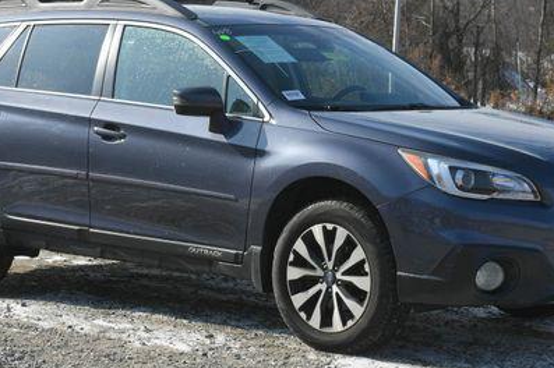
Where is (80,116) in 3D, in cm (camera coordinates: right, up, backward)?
(-108, 37, -687)

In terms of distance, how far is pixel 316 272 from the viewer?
599cm

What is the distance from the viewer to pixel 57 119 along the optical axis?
6.98m

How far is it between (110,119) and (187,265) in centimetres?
91

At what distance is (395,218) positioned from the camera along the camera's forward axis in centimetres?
570

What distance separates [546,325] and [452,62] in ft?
205

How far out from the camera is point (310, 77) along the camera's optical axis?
6560 millimetres

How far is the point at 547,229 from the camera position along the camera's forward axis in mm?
5580

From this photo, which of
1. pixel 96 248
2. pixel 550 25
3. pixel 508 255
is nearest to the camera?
pixel 508 255

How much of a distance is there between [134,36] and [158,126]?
0.67 meters

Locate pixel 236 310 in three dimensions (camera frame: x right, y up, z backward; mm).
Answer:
(-230, -718, -7160)

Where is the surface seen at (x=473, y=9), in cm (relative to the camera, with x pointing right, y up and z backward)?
(1124, 1000, -7161)

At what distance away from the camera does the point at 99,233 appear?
22.5ft

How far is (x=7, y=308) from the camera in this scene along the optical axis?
7102 mm

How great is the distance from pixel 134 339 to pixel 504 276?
1.90 metres

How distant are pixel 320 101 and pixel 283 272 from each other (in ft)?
2.99

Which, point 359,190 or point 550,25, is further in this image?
point 550,25

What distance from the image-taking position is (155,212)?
21.5 ft

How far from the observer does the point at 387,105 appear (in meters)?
6.63

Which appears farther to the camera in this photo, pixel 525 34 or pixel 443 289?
pixel 525 34

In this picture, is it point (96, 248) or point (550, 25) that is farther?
point (550, 25)

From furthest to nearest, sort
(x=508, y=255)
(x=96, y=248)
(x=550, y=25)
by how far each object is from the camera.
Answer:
(x=550, y=25) → (x=96, y=248) → (x=508, y=255)

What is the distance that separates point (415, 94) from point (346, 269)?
1.50 meters
